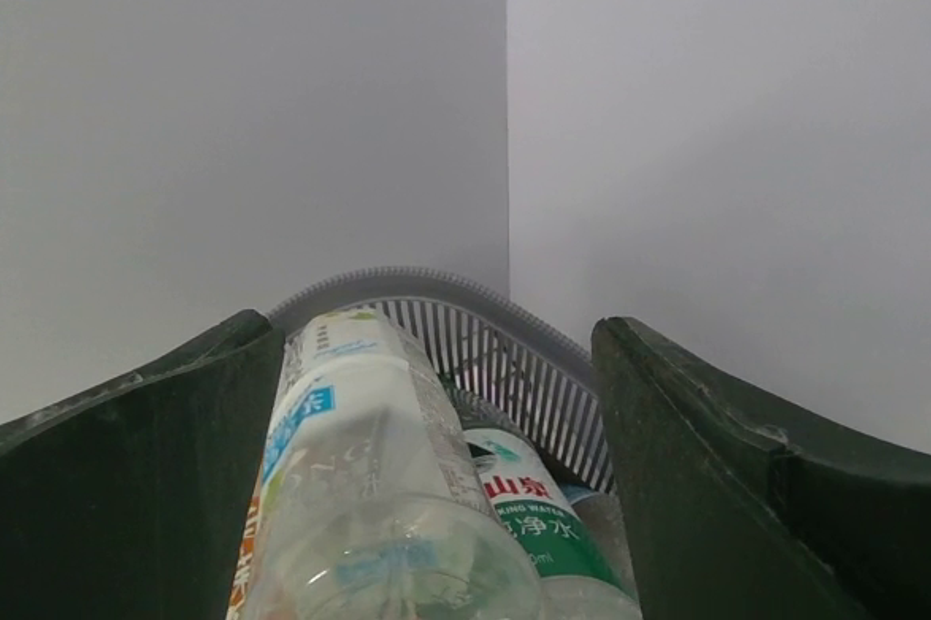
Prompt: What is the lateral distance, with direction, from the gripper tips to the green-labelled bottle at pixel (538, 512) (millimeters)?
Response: right 32 mm

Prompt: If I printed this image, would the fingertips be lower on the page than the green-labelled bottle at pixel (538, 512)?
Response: no

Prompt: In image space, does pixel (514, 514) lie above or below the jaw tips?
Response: below

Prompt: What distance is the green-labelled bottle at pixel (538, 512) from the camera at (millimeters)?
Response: around 218 mm

